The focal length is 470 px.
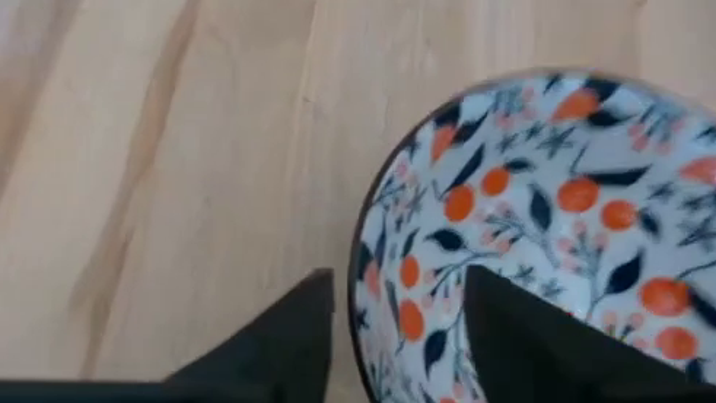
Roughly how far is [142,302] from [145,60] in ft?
0.307

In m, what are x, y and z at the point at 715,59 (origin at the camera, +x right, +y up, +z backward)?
(0.156, 0.062, -0.208)

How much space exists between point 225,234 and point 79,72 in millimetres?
87

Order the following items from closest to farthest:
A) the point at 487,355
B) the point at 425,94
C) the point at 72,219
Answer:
the point at 487,355 < the point at 72,219 < the point at 425,94

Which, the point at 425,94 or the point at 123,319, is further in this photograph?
the point at 425,94

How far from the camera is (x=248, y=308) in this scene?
0.512 feet

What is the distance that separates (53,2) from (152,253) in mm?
115

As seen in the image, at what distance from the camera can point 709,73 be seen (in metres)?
0.205

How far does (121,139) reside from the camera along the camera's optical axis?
0.171 m

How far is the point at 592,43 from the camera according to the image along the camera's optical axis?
0.672ft

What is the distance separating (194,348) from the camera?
0.494 feet

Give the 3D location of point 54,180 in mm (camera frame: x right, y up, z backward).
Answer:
(-107, 7, -164)

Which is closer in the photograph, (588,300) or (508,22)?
(588,300)

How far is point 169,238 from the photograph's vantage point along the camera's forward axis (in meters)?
0.161

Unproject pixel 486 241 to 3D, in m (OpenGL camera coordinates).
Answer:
(0.042, -0.013, -0.157)

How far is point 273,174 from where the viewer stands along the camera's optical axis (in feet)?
0.565

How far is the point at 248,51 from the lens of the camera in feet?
0.617

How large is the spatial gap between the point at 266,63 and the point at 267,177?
48 mm

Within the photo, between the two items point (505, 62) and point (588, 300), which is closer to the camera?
point (588, 300)

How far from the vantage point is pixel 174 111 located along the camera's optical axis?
0.177 m

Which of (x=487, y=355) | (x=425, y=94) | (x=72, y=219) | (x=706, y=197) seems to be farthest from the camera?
(x=425, y=94)
